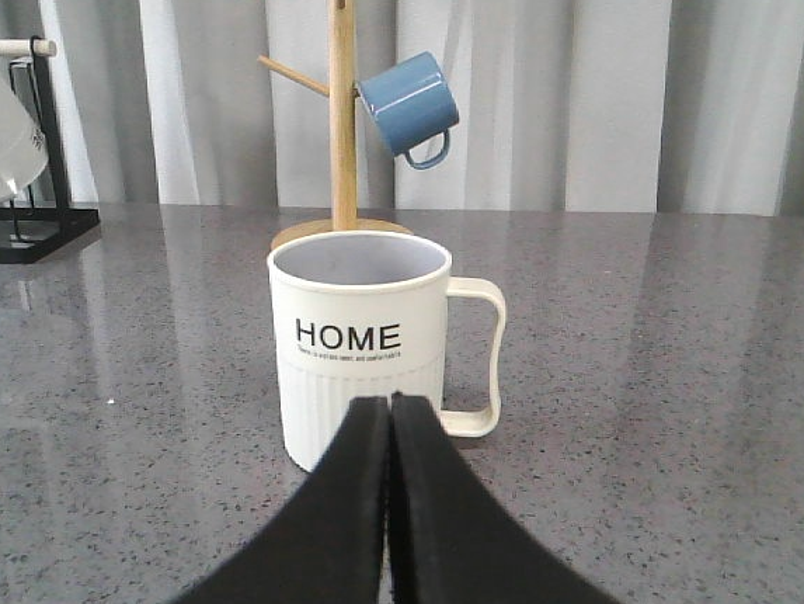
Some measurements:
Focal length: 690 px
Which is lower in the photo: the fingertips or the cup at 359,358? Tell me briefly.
In the photo, the fingertips appear lower than the cup at 359,358.

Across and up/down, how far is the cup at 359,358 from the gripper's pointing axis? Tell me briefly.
Go 15 mm left and 60 mm down.

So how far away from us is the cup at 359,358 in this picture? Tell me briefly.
Somewhere near 286 mm.

